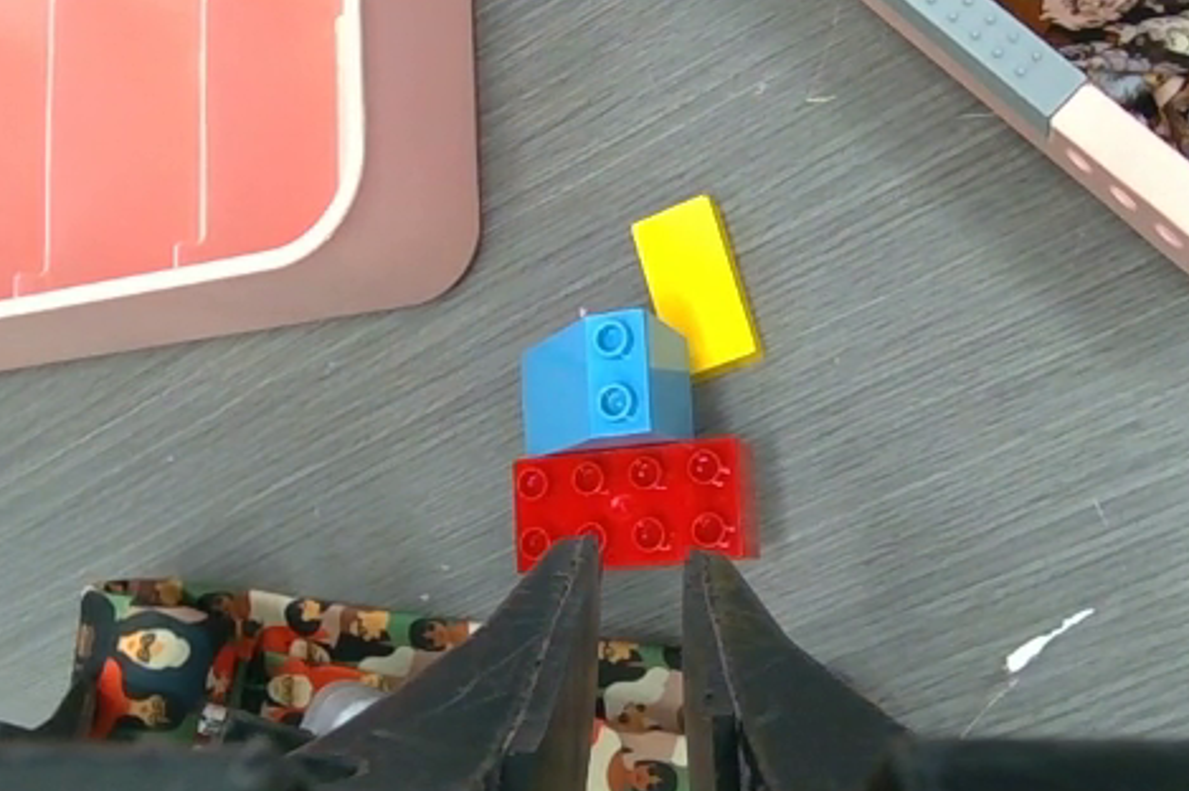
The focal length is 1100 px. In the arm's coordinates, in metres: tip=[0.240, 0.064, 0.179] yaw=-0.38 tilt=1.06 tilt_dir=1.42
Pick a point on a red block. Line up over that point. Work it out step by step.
Red block: pixel (652, 498)
Going straight down, the gripper lands at: (868, 591)
Error right in the image ≈ -0.048 m
Error up in the image ≈ 0.024 m
Image right, in the arm's axes = (cos(yaw), sin(yaw)) = (cos(-0.38), sin(-0.38)) = (0.929, -0.371)
Image up, in the arm's axes = (-sin(yaw), cos(yaw)) = (0.371, 0.929)
Move = error right * image right + error up * image up = -0.048 * (0.929, -0.371) + 0.024 * (0.371, 0.929) = (-0.036, 0.040) m
New position = tip + move = (0.240, 0.064) + (-0.036, 0.040) = (0.204, 0.104) m
Distance to move = sqrt((-0.036)^2 + 0.040^2) = 0.054 m
Lined up before the move (within 0.02 m)? 0.054 >= 0.02, so no
